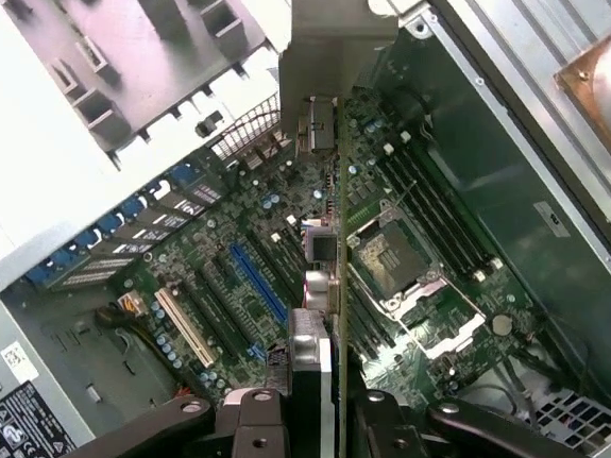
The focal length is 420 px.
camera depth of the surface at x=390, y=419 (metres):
0.097
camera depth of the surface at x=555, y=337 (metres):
0.416
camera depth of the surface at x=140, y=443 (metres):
0.083
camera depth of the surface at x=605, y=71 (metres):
0.430
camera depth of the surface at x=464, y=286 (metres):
0.408
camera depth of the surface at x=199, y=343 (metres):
0.387
